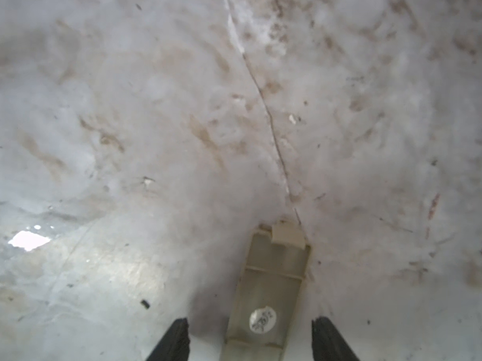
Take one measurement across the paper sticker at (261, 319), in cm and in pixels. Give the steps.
Actual span ≈ 1.1 cm
Endpoints: (249, 323), (276, 316)
Span in pixels = √((276 − 249)² + (323 − 316)²) = 28 px
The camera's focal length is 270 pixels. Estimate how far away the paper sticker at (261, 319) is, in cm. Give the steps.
Distance from the camera = focal length × actual span / span in pixels = 270 × 1.1 / 28 = 10.6 cm
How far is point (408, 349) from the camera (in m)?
0.110
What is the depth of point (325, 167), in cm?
9.4
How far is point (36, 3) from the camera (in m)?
0.079
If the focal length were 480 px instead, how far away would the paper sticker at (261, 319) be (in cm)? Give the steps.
Distance from the camera = focal length × actual span / span in pixels = 480 × 1.1 / 28 = 18.9 cm
